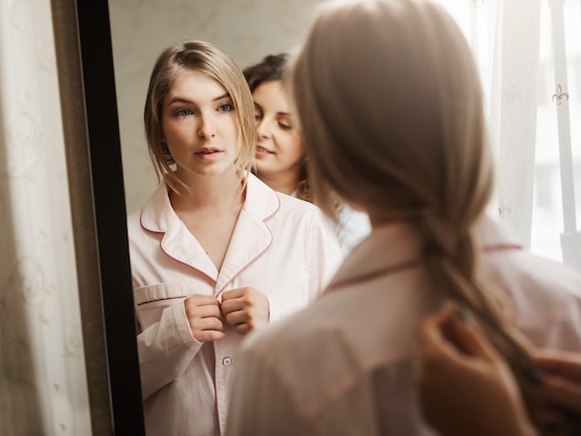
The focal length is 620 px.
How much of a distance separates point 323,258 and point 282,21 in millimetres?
453

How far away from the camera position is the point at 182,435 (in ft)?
3.90

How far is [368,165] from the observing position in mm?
630

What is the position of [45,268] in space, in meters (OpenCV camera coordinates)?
(-0.55, 0.11, 1.39)

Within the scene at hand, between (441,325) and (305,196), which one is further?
(305,196)

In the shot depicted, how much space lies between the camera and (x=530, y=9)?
1218mm

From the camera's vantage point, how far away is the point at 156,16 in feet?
3.94

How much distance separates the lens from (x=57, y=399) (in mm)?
1409

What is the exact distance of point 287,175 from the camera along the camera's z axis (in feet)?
3.85

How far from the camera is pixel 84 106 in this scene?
1330 mm

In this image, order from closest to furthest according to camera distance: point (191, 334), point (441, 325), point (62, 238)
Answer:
point (441, 325)
point (191, 334)
point (62, 238)

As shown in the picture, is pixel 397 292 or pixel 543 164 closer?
pixel 397 292

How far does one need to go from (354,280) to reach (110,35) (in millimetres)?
848

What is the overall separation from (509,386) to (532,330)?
0.47ft

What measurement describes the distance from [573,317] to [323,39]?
398mm

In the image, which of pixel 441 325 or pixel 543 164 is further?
pixel 543 164

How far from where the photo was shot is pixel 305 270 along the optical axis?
1167 millimetres

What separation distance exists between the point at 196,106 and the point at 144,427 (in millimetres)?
653

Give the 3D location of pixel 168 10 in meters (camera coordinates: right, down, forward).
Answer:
(-0.23, -0.40, 1.20)

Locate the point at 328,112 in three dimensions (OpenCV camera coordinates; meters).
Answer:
(0.04, -0.11, 0.65)

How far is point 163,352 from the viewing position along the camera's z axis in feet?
3.95

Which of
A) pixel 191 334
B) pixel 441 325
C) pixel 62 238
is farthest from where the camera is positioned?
pixel 62 238

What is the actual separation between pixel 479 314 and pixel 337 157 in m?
0.21
